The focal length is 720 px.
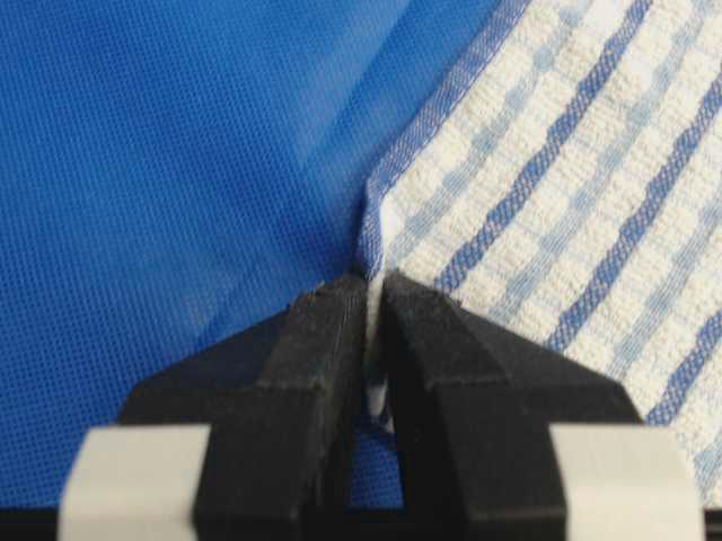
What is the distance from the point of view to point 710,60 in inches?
6.48

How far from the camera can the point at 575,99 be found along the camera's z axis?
0.525ft

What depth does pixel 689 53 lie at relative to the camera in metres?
0.165

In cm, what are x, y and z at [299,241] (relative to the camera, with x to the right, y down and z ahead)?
(-1.0, -0.5, 15.2)

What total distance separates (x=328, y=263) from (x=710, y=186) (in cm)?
8.8

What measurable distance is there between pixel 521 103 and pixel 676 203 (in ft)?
0.144

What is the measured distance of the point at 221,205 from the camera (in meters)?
0.152

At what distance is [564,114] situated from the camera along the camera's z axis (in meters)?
0.162

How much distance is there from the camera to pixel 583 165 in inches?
6.73

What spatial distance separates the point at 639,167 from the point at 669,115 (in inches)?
0.52

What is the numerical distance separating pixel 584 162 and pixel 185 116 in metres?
0.093

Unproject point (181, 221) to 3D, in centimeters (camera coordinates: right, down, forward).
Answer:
(-3.5, -0.9, 15.1)

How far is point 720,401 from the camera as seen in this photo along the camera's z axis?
16.2 cm

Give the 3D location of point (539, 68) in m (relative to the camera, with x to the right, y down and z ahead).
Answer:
(0.043, -0.045, 0.161)

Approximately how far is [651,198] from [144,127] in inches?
4.64

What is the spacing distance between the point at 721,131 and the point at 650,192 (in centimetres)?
2.0

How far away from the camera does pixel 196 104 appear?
0.510 feet

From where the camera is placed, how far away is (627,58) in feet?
0.533
